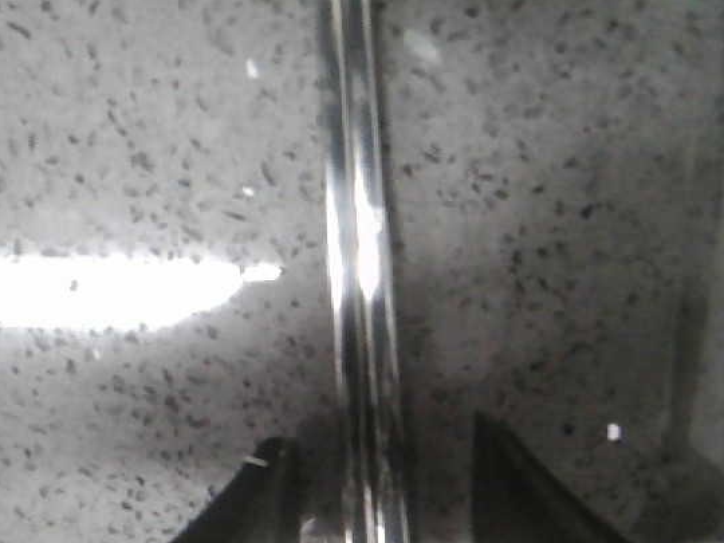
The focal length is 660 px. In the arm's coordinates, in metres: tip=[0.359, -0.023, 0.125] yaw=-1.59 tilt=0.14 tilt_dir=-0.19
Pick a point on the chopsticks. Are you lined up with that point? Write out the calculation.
Chopsticks: pixel (364, 333)
Spot straight below the gripper: (393, 459)
Error right in the picture ≈ -0.004 m
Error up in the picture ≈ 0.025 m
Picture right, in the arm's axes = (cos(yaw), sin(yaw)) = (cos(-1.59), sin(-1.59)) = (-0.019, -1.000)
Picture up, in the arm's axes = (-sin(yaw), cos(yaw)) = (1.000, -0.019)
Move = error right × picture right + error up × picture up = -0.004 × (-0.019, -1.000) + 0.025 × (1.000, -0.019) = (0.025, 0.004) m
Goal = tip + move = (0.359, -0.023) + (0.025, 0.004) = (0.384, -0.019) m
Length of the move = √(0.025² + 0.004²) = 0.025 m
Lined up (within 0.02 m)? 0.025 ≥ 0.02, so no
